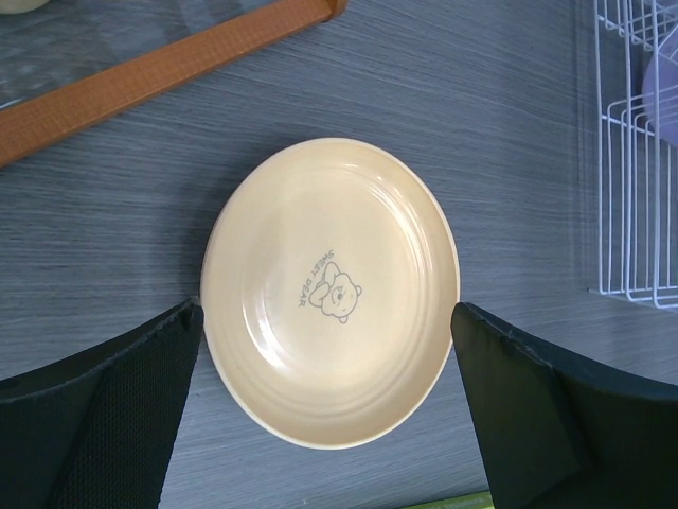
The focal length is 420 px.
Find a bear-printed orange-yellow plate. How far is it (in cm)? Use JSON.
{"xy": [331, 283], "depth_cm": 28.7}
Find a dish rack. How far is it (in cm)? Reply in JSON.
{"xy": [637, 161], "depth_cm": 52.8}
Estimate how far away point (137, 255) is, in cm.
23.7
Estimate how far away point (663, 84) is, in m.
0.540
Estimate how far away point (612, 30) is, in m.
0.504
